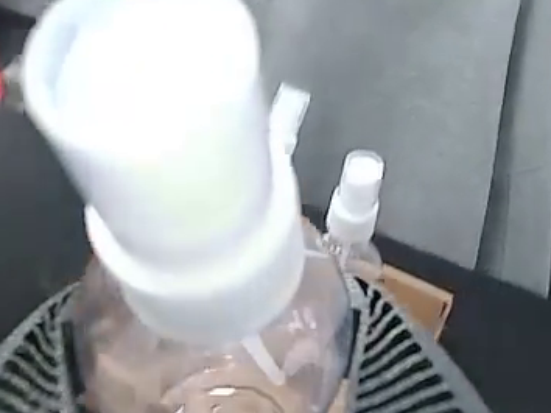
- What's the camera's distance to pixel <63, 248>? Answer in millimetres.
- 465 millimetres.
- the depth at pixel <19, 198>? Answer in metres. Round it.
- 0.51 metres.
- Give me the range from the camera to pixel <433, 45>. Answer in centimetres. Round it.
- 67 centimetres.
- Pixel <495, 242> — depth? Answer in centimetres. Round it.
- 72 centimetres.
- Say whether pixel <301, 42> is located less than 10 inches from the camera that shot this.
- No.
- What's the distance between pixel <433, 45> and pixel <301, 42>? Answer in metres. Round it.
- 0.13 metres.
